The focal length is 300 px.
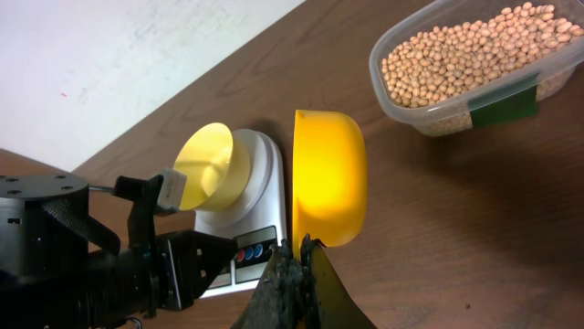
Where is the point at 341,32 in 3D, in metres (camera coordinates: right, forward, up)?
(0.081, 0.453, 0.200)

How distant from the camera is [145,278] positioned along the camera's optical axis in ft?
0.81

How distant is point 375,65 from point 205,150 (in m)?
0.25

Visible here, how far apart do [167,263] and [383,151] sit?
9.53 inches

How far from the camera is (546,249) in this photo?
0.701ft

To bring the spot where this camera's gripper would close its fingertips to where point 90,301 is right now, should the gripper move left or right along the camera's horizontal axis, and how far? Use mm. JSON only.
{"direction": "left", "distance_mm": 147}

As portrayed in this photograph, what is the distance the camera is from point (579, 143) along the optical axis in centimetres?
22.8

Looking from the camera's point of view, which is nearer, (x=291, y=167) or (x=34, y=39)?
(x=291, y=167)

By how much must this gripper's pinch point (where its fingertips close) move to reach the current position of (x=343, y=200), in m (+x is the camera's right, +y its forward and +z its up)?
(0.020, 0.015, 0.021)

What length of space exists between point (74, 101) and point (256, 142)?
23.40 inches

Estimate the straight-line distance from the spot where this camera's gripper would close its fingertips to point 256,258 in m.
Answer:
0.26

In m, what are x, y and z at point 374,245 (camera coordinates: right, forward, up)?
(0.083, 0.289, -0.080)

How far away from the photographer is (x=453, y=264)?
0.24 m

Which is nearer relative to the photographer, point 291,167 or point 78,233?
point 78,233

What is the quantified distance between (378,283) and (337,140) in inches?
8.12

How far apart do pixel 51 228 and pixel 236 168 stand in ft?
0.61

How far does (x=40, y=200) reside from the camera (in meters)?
0.18

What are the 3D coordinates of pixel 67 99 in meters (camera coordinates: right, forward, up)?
(-0.541, 0.714, 0.155)

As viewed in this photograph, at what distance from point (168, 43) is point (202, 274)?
50.7 cm

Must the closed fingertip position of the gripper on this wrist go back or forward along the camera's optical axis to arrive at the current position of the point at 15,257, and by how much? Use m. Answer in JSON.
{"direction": "forward", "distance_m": 0.090}

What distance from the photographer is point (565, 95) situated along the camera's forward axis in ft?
0.81

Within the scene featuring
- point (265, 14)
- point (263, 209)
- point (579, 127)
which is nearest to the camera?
point (579, 127)

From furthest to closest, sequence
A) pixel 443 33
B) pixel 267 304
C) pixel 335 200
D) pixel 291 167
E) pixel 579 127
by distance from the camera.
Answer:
1. pixel 291 167
2. pixel 443 33
3. pixel 579 127
4. pixel 335 200
5. pixel 267 304

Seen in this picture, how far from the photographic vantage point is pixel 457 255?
0.24 metres

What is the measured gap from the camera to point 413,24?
0.932 ft

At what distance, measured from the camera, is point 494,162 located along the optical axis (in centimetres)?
25.7

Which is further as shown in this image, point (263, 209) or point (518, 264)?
point (263, 209)
